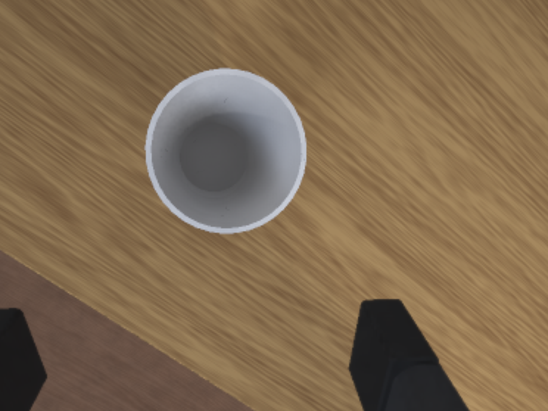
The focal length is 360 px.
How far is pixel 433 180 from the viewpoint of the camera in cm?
35.1

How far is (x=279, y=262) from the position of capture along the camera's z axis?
12.71 inches

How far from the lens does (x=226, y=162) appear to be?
0.297 meters

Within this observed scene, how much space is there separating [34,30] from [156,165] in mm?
169

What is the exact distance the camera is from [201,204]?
24.1cm

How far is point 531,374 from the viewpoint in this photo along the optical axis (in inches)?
15.95

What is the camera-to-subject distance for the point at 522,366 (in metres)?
0.401

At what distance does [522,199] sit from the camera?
1.235 ft

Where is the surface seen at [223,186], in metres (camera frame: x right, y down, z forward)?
(-0.045, -0.016, 0.299)

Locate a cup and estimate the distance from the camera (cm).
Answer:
(226, 150), 29.6 cm

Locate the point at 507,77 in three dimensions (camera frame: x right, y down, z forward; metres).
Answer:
(0.209, -0.116, 0.357)

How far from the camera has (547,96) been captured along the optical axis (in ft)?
1.213
